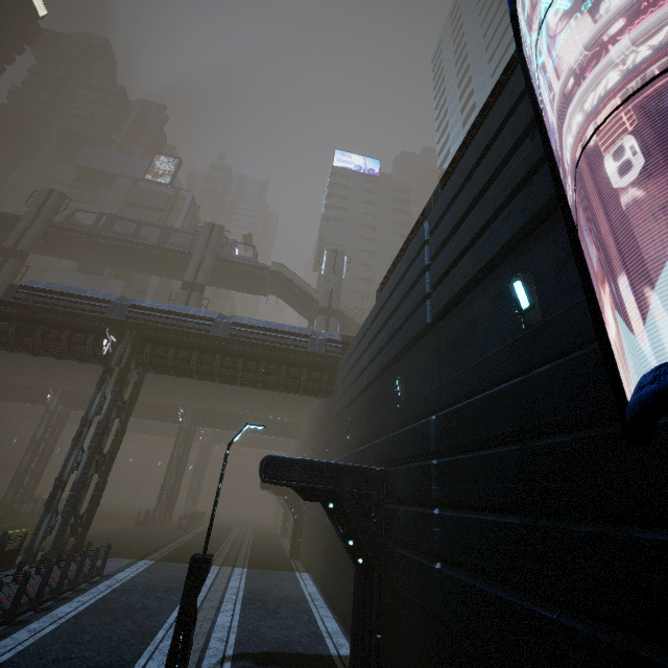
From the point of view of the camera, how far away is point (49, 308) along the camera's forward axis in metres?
18.7

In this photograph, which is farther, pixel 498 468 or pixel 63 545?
pixel 63 545

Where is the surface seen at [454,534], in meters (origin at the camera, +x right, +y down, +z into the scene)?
(2.14, 3.56, 5.92)

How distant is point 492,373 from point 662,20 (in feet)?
16.1

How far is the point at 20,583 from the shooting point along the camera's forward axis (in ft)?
31.4

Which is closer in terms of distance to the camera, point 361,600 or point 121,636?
point 361,600

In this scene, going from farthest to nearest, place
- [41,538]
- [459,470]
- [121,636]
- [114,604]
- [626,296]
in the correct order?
[41,538] > [114,604] > [121,636] > [459,470] > [626,296]

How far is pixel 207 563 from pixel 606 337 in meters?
8.88

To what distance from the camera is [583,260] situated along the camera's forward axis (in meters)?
3.67

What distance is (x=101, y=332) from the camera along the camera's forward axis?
1948cm

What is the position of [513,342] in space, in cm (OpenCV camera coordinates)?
(300, 15, 560)

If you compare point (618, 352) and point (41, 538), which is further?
point (41, 538)

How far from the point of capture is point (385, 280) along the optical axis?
50.5ft

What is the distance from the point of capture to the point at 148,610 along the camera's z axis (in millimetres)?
11492

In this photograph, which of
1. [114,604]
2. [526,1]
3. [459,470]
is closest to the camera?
[459,470]

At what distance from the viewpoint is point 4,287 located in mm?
30094

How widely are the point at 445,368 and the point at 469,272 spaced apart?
2.24 m

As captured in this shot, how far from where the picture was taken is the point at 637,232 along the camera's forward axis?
12.6 feet

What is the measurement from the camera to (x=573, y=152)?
4.72 metres

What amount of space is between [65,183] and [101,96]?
2430 centimetres

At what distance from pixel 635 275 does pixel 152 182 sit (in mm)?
67259

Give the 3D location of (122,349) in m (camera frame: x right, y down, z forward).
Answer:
(-12.69, 0.91, 20.05)

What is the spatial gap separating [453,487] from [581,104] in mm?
6406
